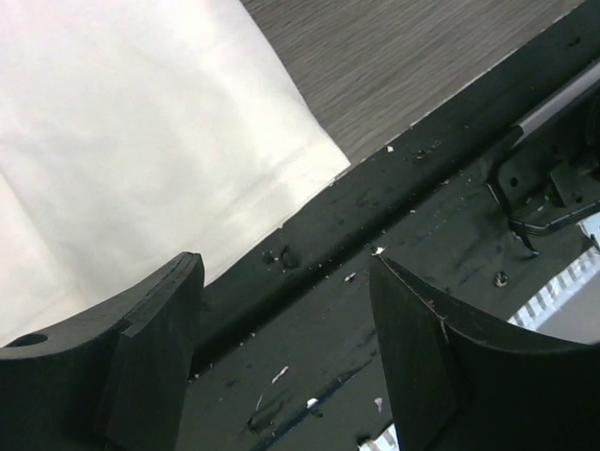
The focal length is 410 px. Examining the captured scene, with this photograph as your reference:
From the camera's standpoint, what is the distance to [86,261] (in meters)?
0.20

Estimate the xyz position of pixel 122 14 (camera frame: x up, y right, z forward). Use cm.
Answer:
(9.1, -7.6, 17.2)

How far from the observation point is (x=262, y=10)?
221 mm

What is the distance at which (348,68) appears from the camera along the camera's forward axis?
9.35 inches

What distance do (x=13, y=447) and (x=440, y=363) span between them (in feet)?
0.24

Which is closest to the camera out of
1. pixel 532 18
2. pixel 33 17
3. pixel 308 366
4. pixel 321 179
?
pixel 33 17

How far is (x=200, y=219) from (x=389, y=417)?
0.17m

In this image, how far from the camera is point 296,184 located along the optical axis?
0.22m

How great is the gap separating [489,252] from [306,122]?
0.15 meters

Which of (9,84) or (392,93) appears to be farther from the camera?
(392,93)

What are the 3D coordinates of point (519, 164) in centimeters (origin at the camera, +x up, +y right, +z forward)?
(4.0, 14.3, 26.7)

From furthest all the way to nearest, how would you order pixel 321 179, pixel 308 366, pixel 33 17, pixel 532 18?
pixel 532 18, pixel 308 366, pixel 321 179, pixel 33 17

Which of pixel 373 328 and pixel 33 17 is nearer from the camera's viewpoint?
pixel 33 17

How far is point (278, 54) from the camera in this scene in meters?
0.23

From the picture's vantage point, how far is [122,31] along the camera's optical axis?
0.17 metres

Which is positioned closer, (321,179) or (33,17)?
(33,17)

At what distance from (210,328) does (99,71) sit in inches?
5.76

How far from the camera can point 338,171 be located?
22.2cm

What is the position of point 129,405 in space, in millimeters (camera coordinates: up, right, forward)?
(-37, -35, 83)

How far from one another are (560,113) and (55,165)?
0.31 m

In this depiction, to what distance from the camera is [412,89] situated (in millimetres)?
251

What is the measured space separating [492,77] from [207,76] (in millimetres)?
204

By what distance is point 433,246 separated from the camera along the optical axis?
26.2 cm
